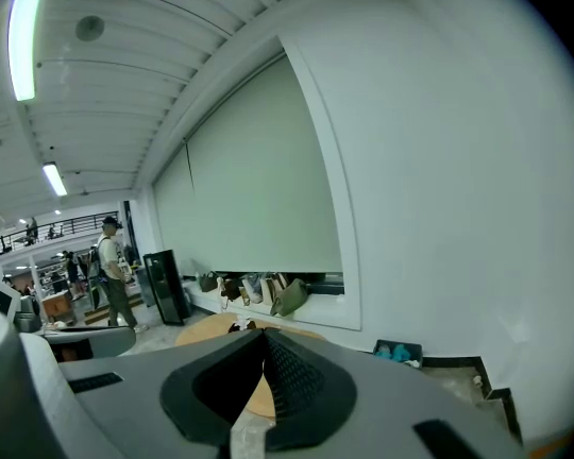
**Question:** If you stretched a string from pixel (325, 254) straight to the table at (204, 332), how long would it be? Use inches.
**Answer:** Roughly 40.1 in

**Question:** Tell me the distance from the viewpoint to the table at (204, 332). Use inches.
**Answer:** Roughly 33.3 in

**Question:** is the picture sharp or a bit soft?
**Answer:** a bit soft, especially toward the edges

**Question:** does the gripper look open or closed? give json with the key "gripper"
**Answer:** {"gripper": "closed"}

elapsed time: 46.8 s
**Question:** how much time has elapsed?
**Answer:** 46.8 s

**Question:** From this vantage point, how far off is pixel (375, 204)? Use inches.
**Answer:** Roughly 32.1 in

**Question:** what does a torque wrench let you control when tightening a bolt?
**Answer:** how much torque is applied

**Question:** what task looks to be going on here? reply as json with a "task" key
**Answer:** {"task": "unclear, the gripper isn't clearly handling anything"}

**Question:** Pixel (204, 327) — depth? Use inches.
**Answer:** Roughly 35.3 in

